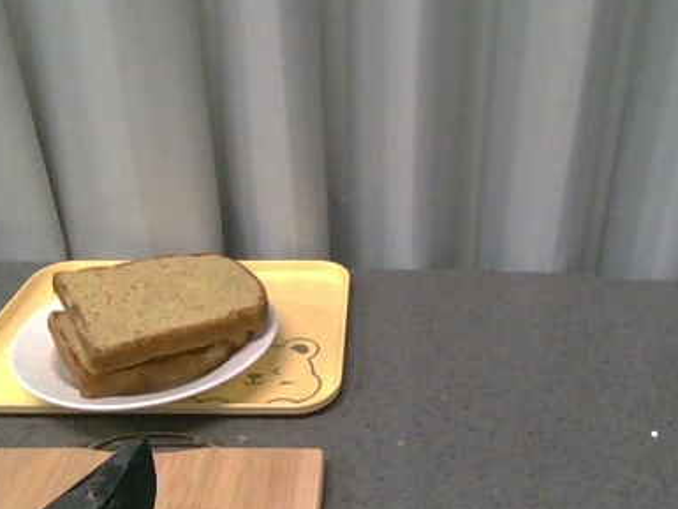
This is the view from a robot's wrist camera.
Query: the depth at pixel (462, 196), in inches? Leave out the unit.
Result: 28.5
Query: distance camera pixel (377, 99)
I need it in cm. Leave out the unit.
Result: 67.5
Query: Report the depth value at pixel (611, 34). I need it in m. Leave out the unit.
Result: 0.627
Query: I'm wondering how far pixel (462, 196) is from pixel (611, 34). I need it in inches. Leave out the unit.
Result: 8.1
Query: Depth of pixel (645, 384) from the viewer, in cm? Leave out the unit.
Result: 53.5
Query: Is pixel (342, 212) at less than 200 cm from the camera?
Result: Yes
